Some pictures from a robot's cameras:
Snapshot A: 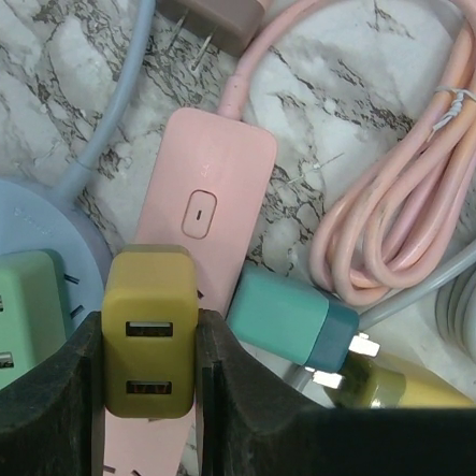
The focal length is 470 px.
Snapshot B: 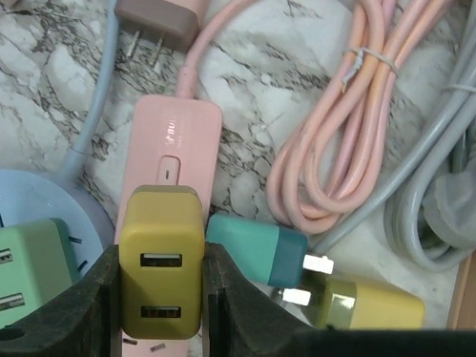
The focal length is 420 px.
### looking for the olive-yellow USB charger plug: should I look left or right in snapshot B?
left

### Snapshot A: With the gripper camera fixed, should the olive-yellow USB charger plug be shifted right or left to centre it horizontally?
right

